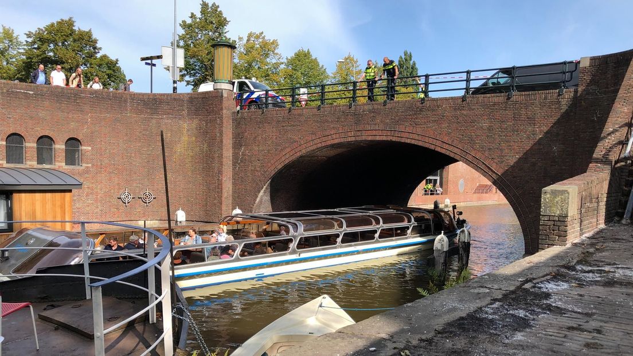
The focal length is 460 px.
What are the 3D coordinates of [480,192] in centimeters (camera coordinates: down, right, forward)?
(158, 1842, 5141)

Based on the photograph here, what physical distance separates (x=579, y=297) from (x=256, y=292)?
8377 mm

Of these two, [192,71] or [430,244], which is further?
[192,71]

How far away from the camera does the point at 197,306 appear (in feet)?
35.9

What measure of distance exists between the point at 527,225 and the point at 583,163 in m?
2.40

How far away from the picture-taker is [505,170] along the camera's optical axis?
48.2 feet

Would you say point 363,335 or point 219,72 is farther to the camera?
point 219,72

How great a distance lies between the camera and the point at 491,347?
13.1 ft

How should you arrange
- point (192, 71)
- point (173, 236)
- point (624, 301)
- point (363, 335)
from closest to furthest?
point (363, 335), point (624, 301), point (173, 236), point (192, 71)

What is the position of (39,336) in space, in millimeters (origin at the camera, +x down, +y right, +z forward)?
(1517, -2648, 4387)

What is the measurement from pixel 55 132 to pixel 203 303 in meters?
11.9

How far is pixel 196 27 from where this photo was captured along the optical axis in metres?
37.1

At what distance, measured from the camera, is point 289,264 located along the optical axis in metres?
13.7

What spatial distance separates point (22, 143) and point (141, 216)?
5.42m

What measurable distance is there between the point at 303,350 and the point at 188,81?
36884 mm

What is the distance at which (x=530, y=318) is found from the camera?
15.5ft

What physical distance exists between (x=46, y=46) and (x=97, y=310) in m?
40.0

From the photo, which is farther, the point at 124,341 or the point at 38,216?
the point at 38,216

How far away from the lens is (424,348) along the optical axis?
394 centimetres

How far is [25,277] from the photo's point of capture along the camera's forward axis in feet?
19.6

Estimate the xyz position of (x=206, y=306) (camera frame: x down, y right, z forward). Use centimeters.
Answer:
(308, -264, 1102)

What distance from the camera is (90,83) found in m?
21.5

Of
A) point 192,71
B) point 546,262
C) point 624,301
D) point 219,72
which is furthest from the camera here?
point 192,71
